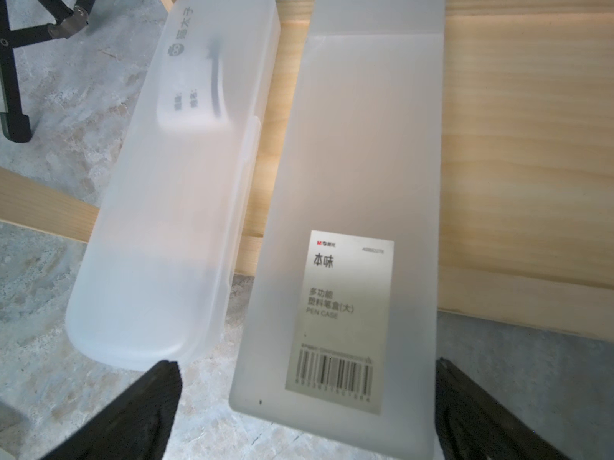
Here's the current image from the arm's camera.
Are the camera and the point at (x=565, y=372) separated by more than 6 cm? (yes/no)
yes

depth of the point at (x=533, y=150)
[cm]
The point at (x=533, y=150) sits about 13.0 cm away.

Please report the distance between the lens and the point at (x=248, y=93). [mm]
Roughly 135 mm from the viewpoint.

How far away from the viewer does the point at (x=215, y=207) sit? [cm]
Estimated at 12.0 cm.

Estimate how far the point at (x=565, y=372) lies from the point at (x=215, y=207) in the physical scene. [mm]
My estimate is 177 mm.

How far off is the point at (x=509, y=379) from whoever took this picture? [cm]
It's 12.6 cm away.

